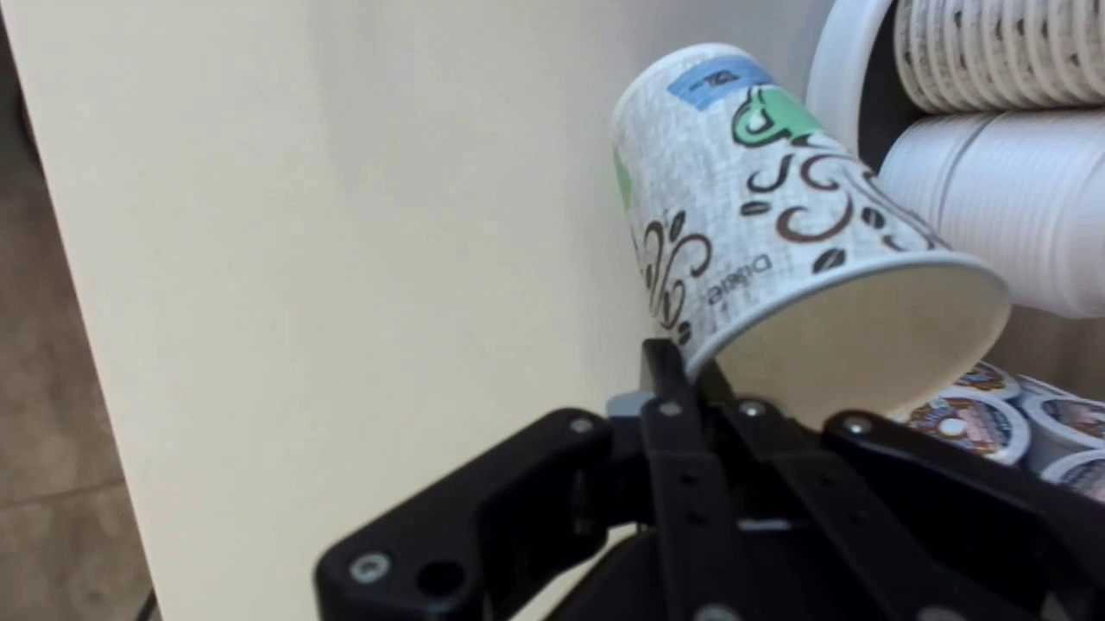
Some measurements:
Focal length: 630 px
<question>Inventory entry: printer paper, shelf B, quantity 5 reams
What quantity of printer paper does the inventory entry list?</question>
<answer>The entry lists 5 reams of printer paper.</answer>
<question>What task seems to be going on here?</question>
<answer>Handling a paper cup</answer>
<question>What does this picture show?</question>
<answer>A robotic gripper holds a patterned paper cup on its side over a pale surface, with stacks of white lids and coffee pods nearby.</answer>
<question>From this vantage point, how far off is the cup seen at (735, 191)?</question>
<answer>The camera is 15.6 centimeters from the cup seen at (735, 191).</answer>
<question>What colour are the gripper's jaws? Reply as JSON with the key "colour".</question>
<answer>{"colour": "black"}</answer>
